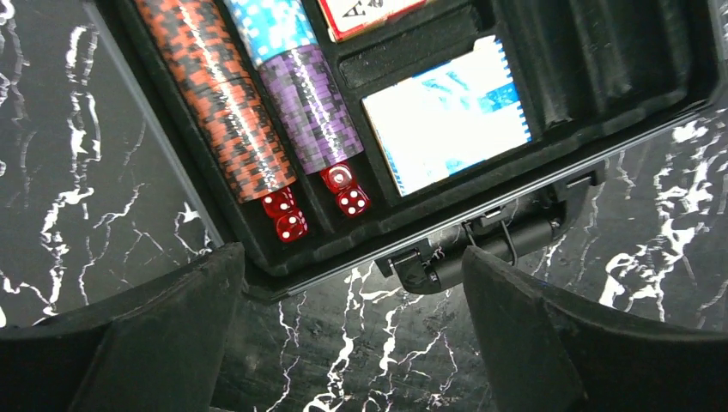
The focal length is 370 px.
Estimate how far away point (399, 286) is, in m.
0.285
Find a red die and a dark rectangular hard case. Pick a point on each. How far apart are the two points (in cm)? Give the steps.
Red die: at (352, 199), depth ≈ 24.1 cm
Dark rectangular hard case: at (617, 68), depth ≈ 24.9 cm
Gap in the image plane ≈ 20.1 cm
Depth gap = 24.9 − 24.1 = 0.8 cm
Total distance = √(gap in the image plane² + depth gap²) = √(20.1² + 0.8²) = 20.1 cm
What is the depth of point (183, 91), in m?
0.207
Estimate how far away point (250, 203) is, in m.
0.235
